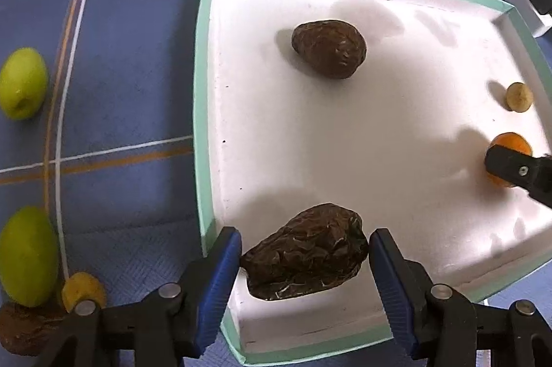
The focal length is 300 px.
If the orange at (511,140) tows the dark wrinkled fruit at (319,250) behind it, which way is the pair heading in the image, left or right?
Right
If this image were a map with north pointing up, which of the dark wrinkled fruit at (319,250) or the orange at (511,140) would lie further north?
The orange
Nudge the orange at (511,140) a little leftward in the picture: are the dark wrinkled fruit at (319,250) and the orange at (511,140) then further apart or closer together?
Closer together
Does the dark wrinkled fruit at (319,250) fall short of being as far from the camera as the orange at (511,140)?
Yes
